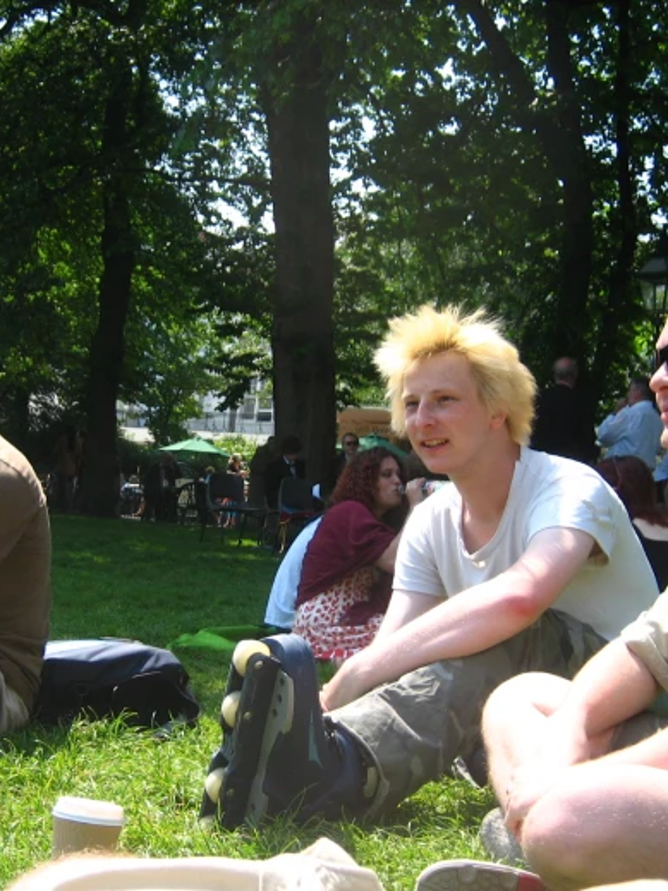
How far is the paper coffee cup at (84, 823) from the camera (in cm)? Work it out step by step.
Endpoints: (52, 823), (124, 823)
Actual size ≈ 14.2 cm
Apparent size = 124 − 52 = 72 px
Focal length ≈ 1260 px
Depth = focal length × actual size / apparent size = 1260 × 14.2 / 72 = 248.5 cm
